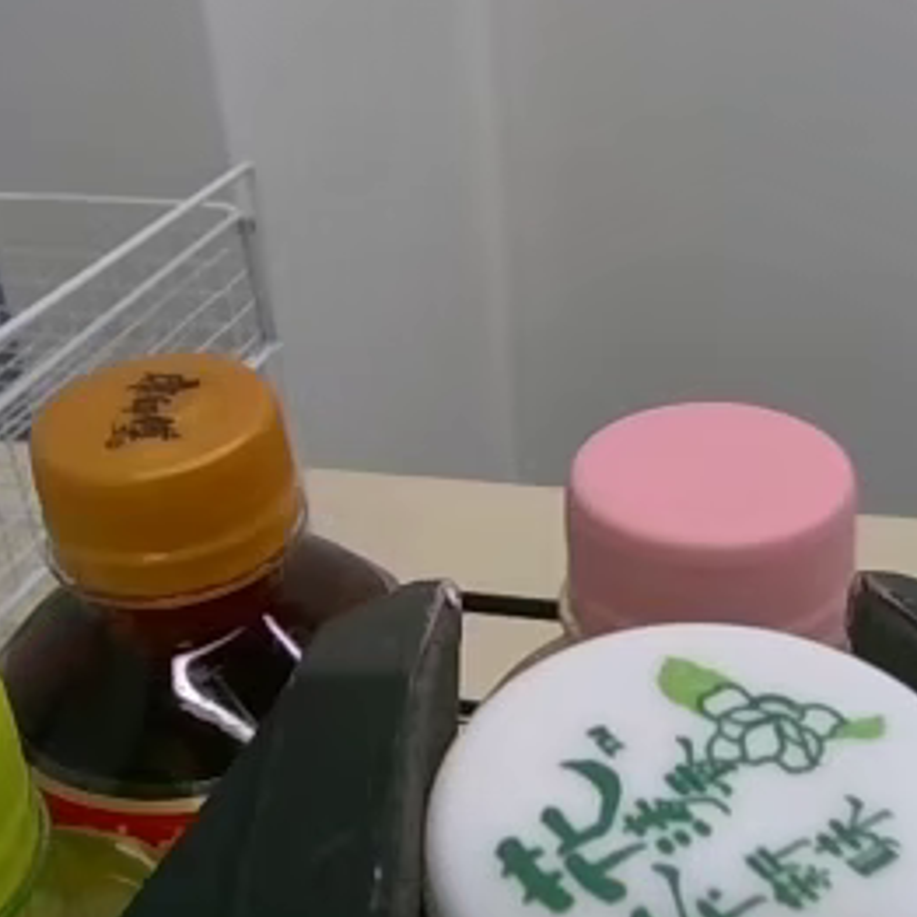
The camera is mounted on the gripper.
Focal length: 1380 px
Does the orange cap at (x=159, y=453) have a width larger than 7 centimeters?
no

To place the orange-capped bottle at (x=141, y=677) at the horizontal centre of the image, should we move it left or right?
right

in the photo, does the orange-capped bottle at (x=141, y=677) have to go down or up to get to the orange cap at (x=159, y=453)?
up

